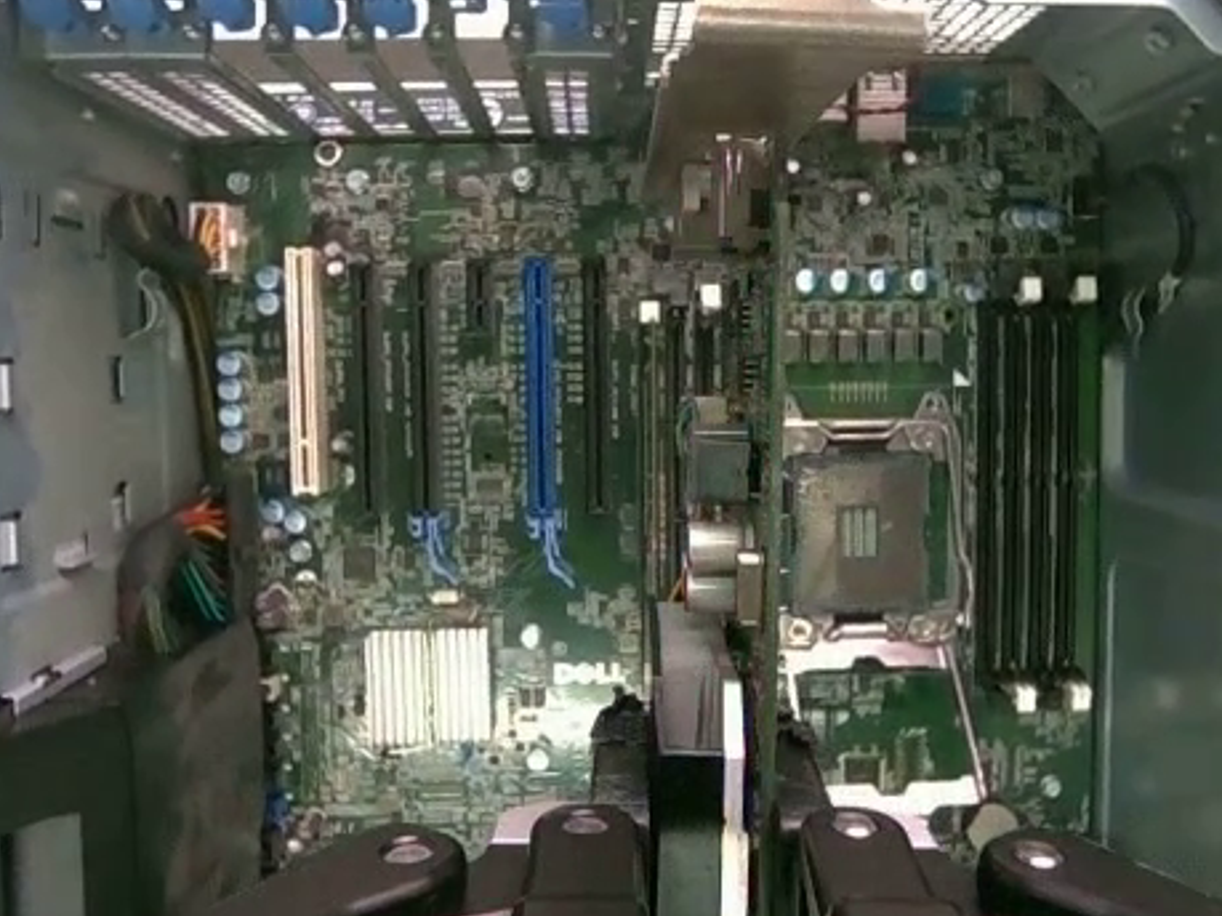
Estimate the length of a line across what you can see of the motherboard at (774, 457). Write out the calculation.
True span ≈ 30.7 cm
Edges: (252, 477), (1093, 446)
Apparent span = sqrt((1093 - 252)^2 + (477 - 446)^2) = 842 px
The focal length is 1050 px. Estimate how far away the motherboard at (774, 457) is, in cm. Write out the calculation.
Depth = focal length * true span / apparent span = 1050 * 30.7 / 842 = 38.3 cm
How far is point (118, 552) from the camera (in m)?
0.313
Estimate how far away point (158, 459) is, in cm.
34.1
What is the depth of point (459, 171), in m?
0.374
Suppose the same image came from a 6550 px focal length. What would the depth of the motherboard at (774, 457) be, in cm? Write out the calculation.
Depth = focal length * true span / apparent span = 6550 * 30.7 / 842 = 238.8 cm
